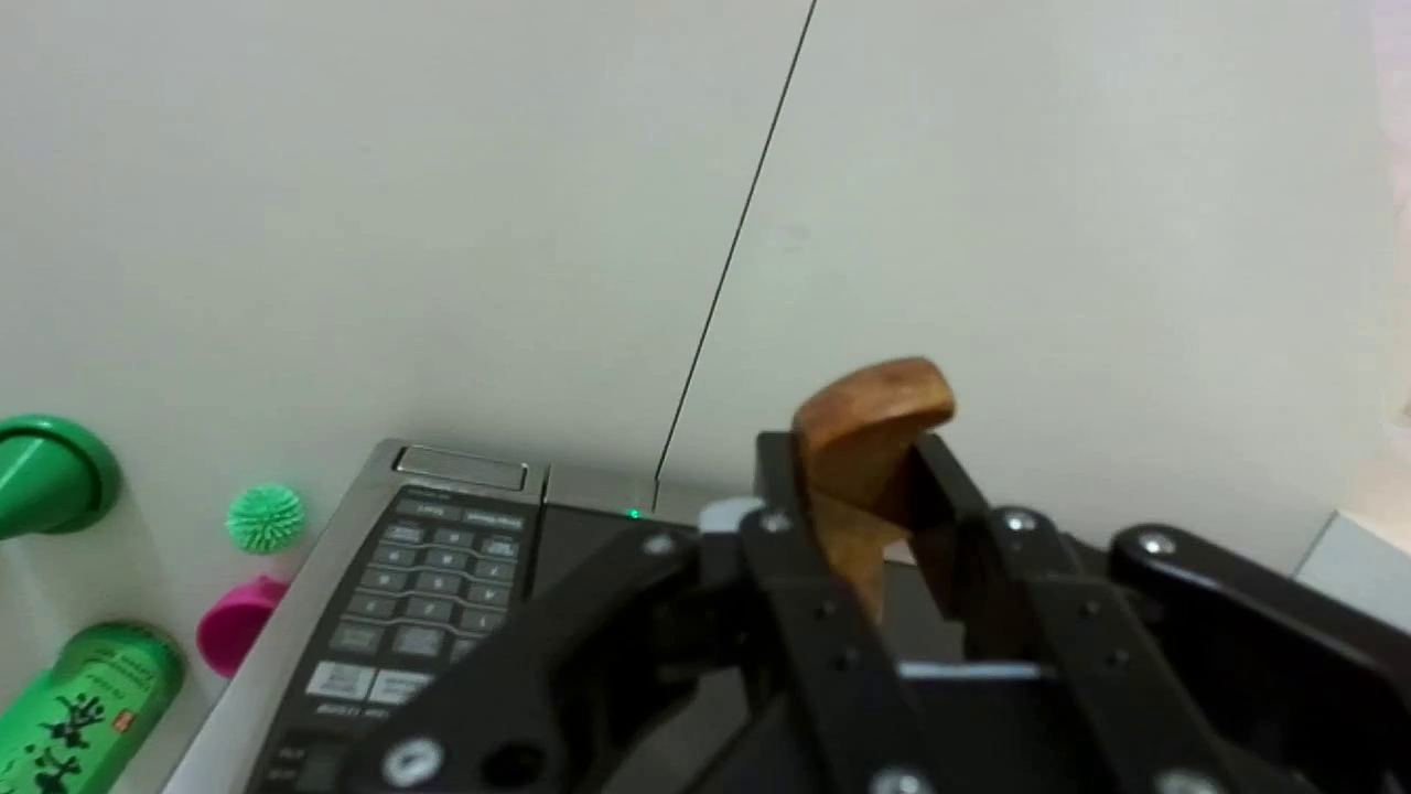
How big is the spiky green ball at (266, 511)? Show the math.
Real span ≈ 3.9 cm
Edge pixels: (266, 484), (266, 555)
Span in the image = 555 - 484 = 71 px
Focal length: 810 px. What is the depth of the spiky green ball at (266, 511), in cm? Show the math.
Distance from the camera = focal length · real span / span in the image = 810 · 3.9 / 71 = 44.5 cm
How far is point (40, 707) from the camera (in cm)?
41.8
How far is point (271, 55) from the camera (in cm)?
38.2
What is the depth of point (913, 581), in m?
0.421
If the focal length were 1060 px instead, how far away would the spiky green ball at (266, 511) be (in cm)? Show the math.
Distance from the camera = focal length · real span / span in the image = 1060 · 3.9 / 71 = 58.2 cm
